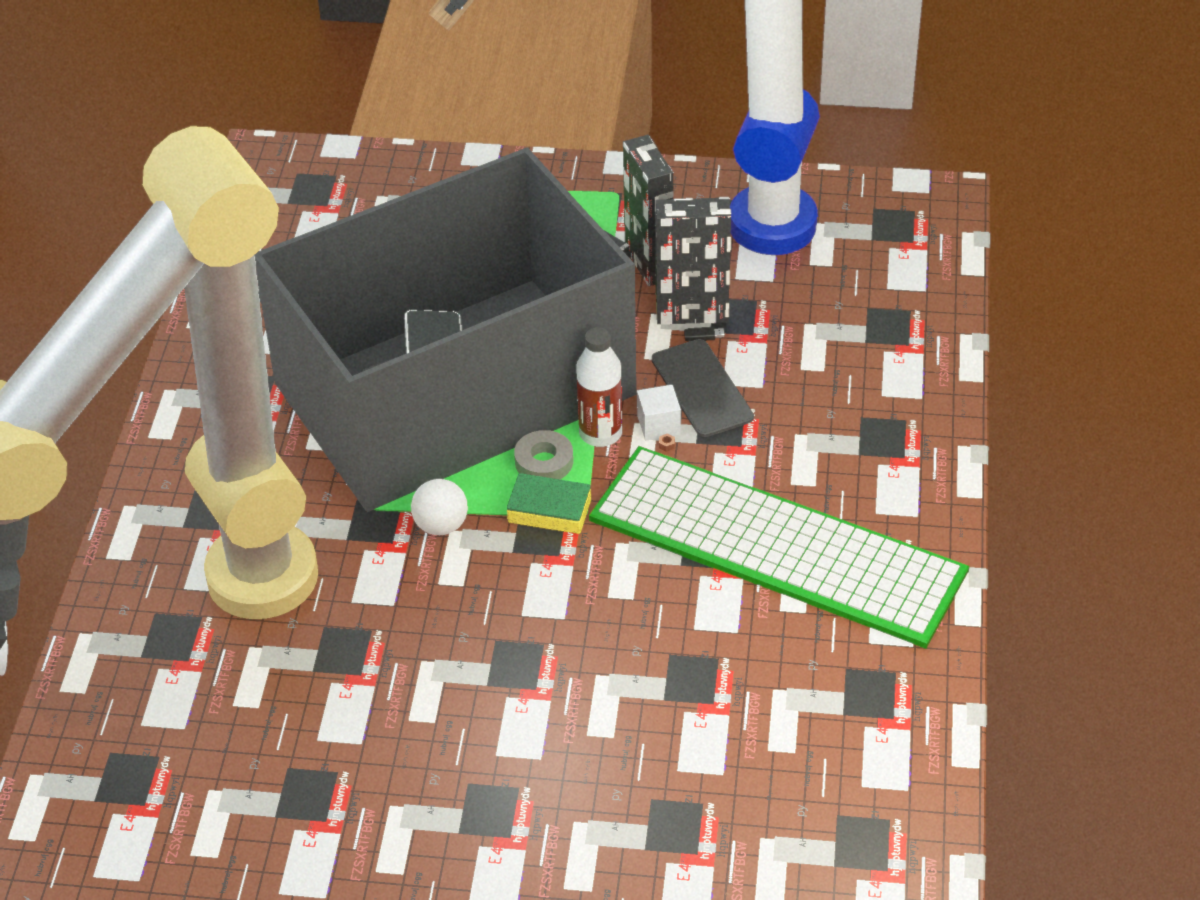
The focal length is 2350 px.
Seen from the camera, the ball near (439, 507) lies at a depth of 2.76 metres.
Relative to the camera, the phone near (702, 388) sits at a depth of 2.96 metres.
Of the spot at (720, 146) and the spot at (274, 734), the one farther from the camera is the spot at (720, 146).
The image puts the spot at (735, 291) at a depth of 3.10 metres.
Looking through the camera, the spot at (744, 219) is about 3.14 metres away.
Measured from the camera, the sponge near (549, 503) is 2.80 metres away.
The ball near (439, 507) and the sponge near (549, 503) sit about 0.13 metres from each other.
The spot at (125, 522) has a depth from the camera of 2.83 metres.
